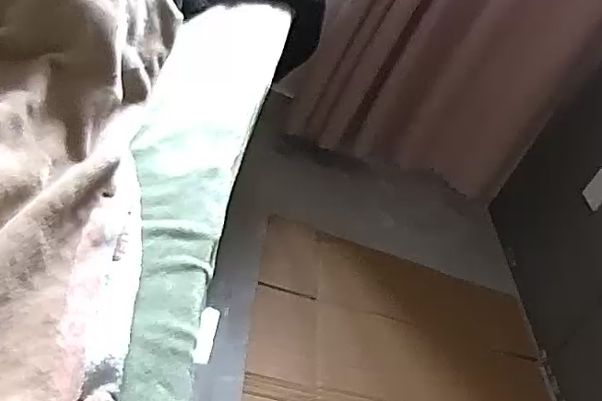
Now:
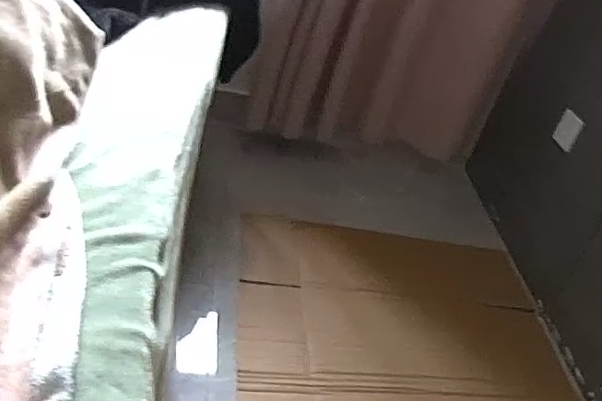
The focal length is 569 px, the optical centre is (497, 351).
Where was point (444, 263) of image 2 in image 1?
[457, 299]
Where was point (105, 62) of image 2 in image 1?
[177, 45]
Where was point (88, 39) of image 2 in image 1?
[168, 19]
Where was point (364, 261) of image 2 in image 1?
[381, 284]
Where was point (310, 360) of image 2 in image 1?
[316, 374]
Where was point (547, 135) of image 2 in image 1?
[576, 191]
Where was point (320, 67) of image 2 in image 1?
[368, 84]
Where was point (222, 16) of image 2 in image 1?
[287, 16]
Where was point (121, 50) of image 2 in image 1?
[188, 33]
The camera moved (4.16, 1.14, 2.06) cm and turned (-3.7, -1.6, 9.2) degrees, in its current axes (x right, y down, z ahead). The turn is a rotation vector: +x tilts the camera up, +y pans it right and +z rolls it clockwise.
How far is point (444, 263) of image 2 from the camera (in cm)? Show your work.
In image 1: (457, 299)
Lens distortion: small
Corrected for the turn = (457, 299) rotated by (3.7, 1.6, -9.2) degrees = (462, 268)
Shift in x = 462 - 444 = 18 px
Pixels from centre = 462 - 497 = -35 px
Depth = (focal length * move right - pixels from centre * move ahead) / shift = (569 * 4.16 - (-35) * 2.06) / 18 = (2367.04 - (-72.1)) / 18 = 2439.14 / 18 = 135.5 cm
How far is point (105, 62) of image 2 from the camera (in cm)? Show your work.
In image 1: (177, 45)
Lens distortion: too large to triangulate
Depth by eye: about 52.9 cm
